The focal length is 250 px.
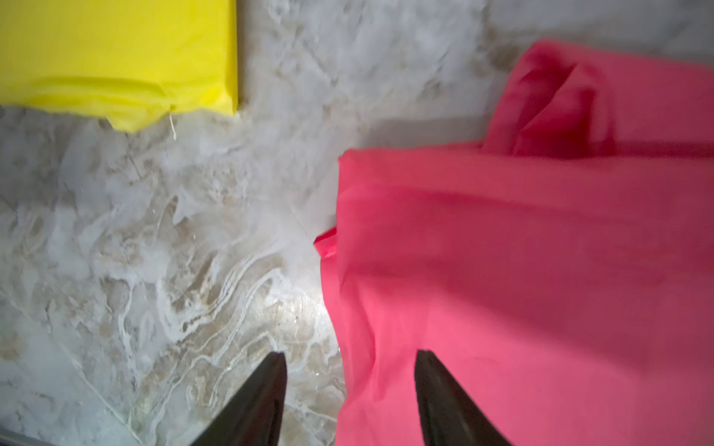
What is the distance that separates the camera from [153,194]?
196mm

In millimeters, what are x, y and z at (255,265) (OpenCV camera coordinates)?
(-71, 30, 184)

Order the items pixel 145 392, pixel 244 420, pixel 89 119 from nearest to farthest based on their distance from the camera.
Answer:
1. pixel 244 420
2. pixel 89 119
3. pixel 145 392

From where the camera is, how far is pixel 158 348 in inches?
8.65

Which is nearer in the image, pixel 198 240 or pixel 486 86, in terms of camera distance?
pixel 486 86

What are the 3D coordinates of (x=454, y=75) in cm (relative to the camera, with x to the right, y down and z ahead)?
(5.6, -7.4, 13.6)

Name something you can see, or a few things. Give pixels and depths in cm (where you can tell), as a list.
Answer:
- plain yellow folded raincoat [115,50]: 16.4 cm
- pink folded raincoat [521,251]

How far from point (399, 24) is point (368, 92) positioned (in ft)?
0.119

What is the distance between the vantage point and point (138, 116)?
0.168 m

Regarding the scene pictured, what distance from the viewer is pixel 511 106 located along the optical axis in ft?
0.398

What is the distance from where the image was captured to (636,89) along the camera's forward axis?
10.5cm

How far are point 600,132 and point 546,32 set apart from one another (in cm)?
5.5

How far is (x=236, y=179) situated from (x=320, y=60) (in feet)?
0.302

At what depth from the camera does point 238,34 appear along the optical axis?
0.160 m

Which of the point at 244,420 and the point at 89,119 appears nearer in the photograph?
the point at 244,420

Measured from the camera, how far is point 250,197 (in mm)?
176

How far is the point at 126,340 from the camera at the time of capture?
22.8 cm

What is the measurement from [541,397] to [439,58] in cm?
17.6
